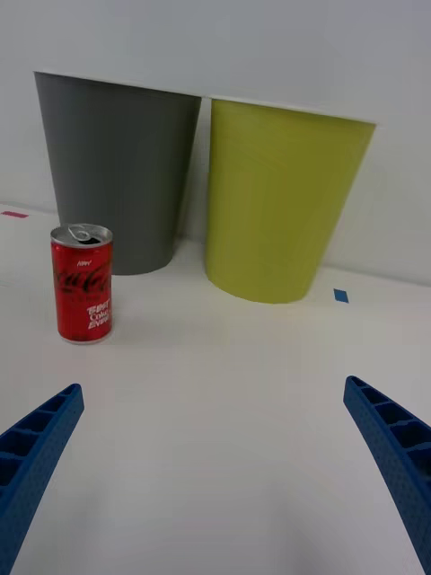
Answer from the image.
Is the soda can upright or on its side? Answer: Standing upright
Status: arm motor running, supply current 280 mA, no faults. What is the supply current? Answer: The supply current is 280 mA.
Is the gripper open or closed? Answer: It is open
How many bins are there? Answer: Two
Does the light green bin at column 279, row 207 lie farther from the camera than the can at column 82, row 283? Answer in JSON. Answer: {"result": true}
